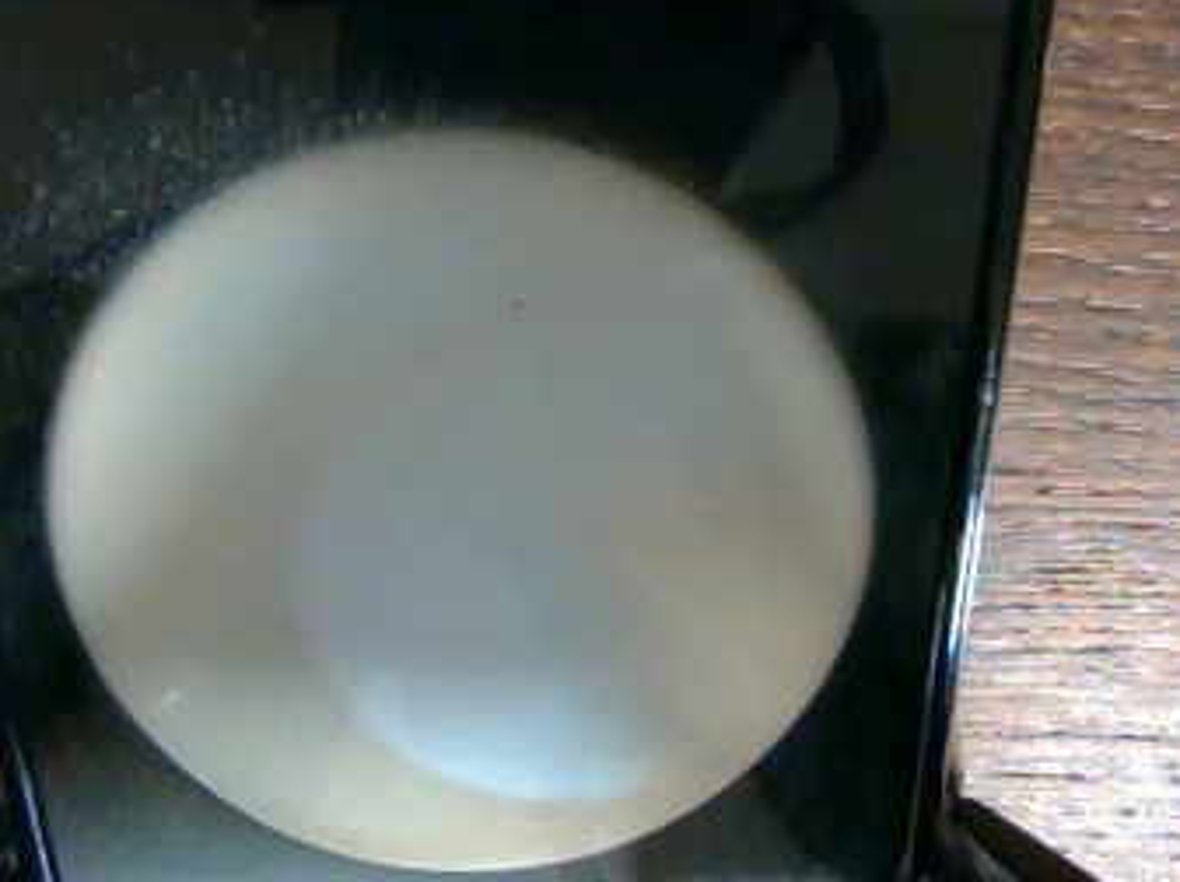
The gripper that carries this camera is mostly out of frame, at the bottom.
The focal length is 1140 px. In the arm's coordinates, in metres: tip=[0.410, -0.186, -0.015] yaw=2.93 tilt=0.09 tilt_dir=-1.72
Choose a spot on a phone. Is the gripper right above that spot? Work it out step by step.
Phone: pixel (141, 5)
Where the gripper would land: (488, 853)
Error right in the picture ~ -0.022 m
Error up in the picture ~ 0.066 m
Picture right, in the arm's axes = (cos(yaw), sin(yaw)) = (cos(2.93), sin(2.93)) = (-0.978, 0.210)
Picture up, in the arm's axes = (-sin(yaw), cos(yaw)) = (-0.210, -0.978)
Move = error right * picture right + error up * picture up = -0.022 * (-0.978, 0.210) + 0.066 * (-0.210, -0.978) = (0.008, -0.069) m
Target = tip + move = (0.410, -0.186) + (0.008, -0.069) = (0.418, -0.255) m
Length of the move = sqrt(0.008**2 + (-0.069)**2) = 0.069 m
Lined up (within 0.02 m)? 0.069 >= 0.02, so no
